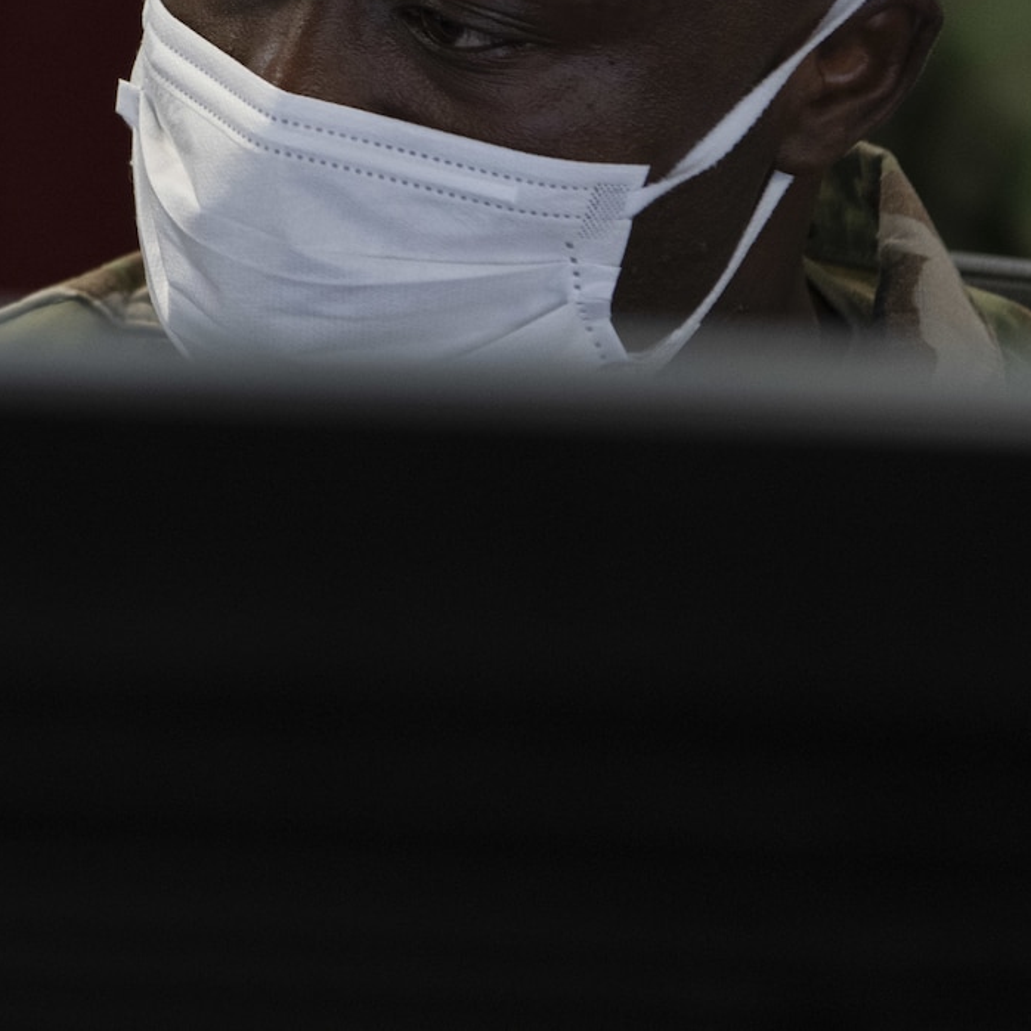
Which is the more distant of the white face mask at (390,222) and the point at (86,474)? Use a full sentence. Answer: Given the white face mask at (390,222) and the point at (86,474), the farther one from the lens is the white face mask at (390,222).
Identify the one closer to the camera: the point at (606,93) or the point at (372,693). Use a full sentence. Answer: For the point at (606,93) versus the point at (372,693), closer to the camera is the point at (372,693).
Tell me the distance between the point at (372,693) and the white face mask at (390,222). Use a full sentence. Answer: The actual distance between the point at (372,693) and the white face mask at (390,222) is close to 0.57 m.
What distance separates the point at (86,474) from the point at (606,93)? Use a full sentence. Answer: The Euclidean distance from the point at (86,474) to the point at (606,93) measures 0.57 m.
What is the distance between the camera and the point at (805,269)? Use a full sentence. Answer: The camera depth at the point at (805,269) is 1.36 m.
